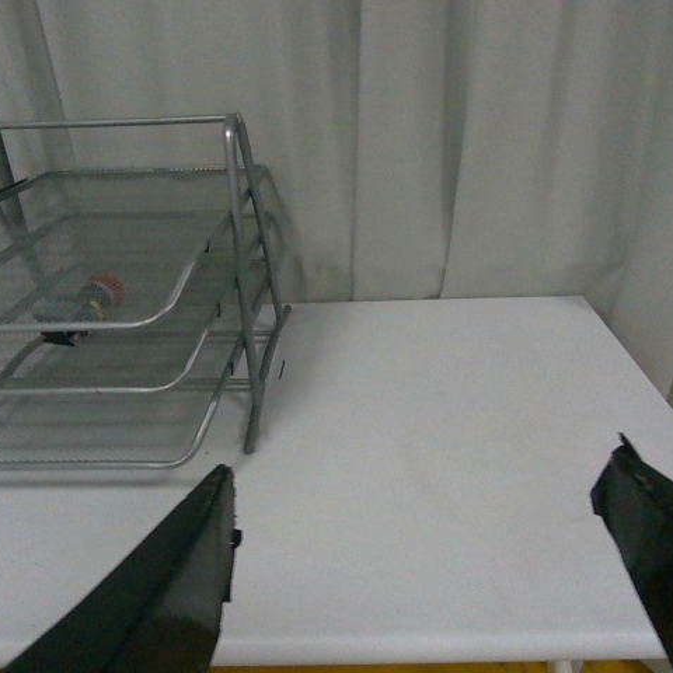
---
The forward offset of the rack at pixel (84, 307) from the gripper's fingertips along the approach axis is 13 inches.
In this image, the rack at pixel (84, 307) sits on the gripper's left.
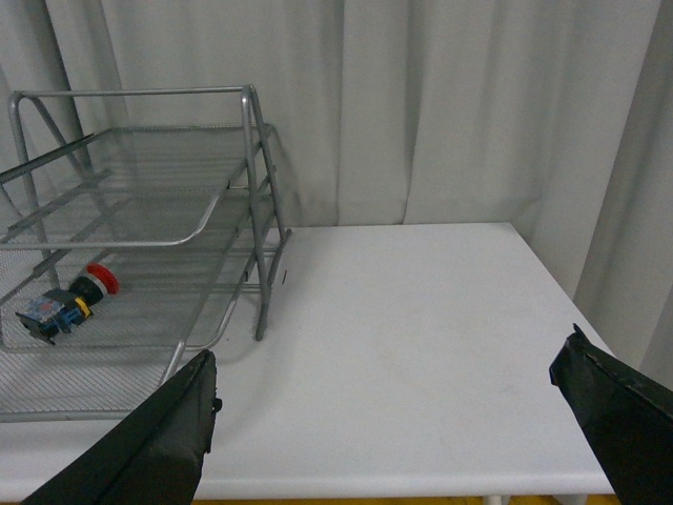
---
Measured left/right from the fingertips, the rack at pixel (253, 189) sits 4 inches left.
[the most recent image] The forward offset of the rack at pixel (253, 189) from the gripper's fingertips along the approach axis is 16 inches.
